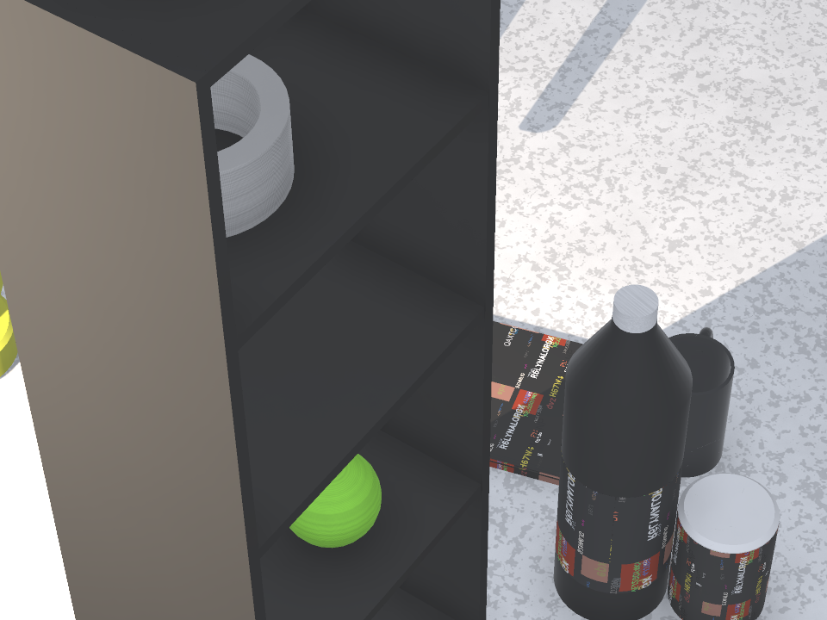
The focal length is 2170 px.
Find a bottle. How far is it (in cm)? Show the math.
Location: (621, 463)
Opposite edges: (561, 448), (683, 456)
Span in pixels = √((683 − 561)² + (456 − 448)²) = 122 px
Real span ≈ 8.6 cm
Distance = focal length × real span / span in pixels = 2170 × 8.6 / 122 = 153.0 cm
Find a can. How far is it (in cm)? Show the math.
Location: (723, 548)
Opposite edges: (674, 542), (773, 554)
Span in pixels = √((773 − 674)² + (554 − 542)²) = 100 px
Real span ≈ 7.2 cm
Distance = focal length × real span / span in pixels = 2170 × 7.2 / 100 = 156.2 cm
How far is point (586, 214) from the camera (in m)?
1.948
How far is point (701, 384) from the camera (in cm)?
174.7
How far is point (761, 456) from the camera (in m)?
1.755
